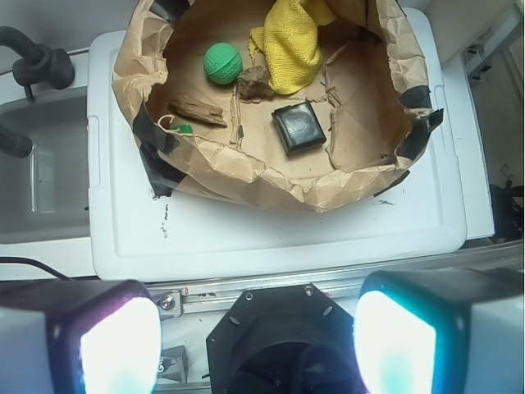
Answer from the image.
> For this image, determine the depth of the black box. Roughly is fine.
Approx. 27 cm.
> To grasp the black box, what opening width is needed? Roughly is fine.
Approx. 4 cm.
